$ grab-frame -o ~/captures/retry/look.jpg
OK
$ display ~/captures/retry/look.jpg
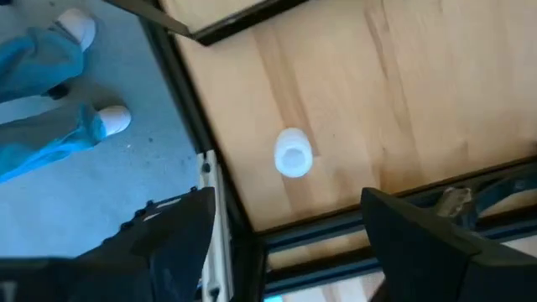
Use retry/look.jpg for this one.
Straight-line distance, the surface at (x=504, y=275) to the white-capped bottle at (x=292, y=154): 17.2 cm.
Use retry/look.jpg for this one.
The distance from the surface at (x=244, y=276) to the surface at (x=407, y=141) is 20.4 cm.
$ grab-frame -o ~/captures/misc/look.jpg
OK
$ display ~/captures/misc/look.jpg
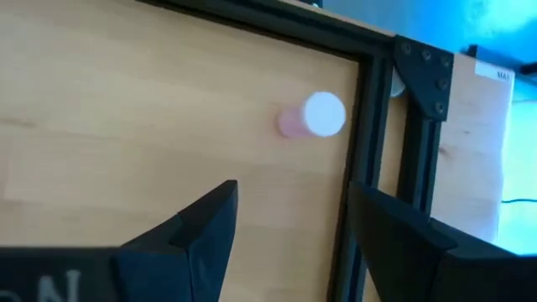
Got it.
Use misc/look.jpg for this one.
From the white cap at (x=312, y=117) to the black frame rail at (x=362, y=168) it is 8.9 cm.
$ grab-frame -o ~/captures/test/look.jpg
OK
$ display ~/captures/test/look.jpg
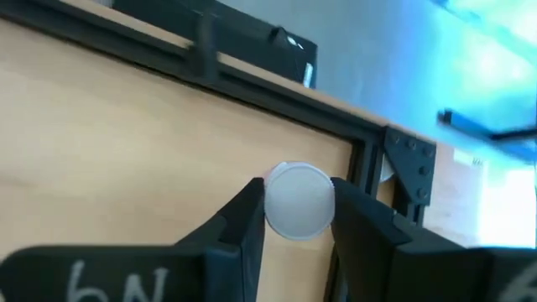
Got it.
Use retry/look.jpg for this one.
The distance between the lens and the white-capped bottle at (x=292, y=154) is 22.0 cm.
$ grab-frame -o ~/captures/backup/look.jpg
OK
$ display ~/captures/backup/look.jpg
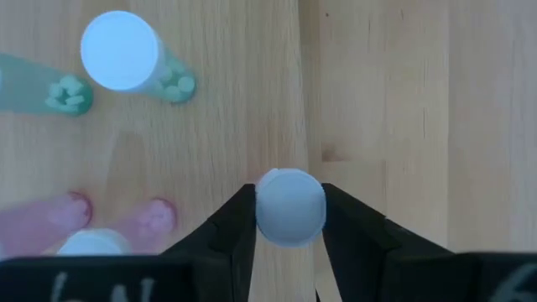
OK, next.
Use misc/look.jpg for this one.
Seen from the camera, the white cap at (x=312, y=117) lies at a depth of 16.3 cm.
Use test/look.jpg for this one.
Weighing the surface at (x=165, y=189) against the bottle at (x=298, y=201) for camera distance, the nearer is the bottle at (x=298, y=201).
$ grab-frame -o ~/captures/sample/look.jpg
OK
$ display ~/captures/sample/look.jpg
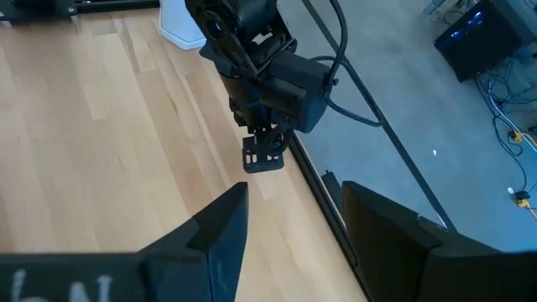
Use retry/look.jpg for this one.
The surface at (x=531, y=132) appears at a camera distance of 25.5 cm.
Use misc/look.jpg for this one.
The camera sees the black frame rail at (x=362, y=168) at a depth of 22.6 cm.
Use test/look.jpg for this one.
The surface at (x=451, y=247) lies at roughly 6.0 cm from the camera.
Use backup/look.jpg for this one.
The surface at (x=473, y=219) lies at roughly 20.3 cm from the camera.
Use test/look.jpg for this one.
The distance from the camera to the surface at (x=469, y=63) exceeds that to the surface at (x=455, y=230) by 114.5 cm.
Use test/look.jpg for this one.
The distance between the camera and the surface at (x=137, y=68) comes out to 20.5 cm.
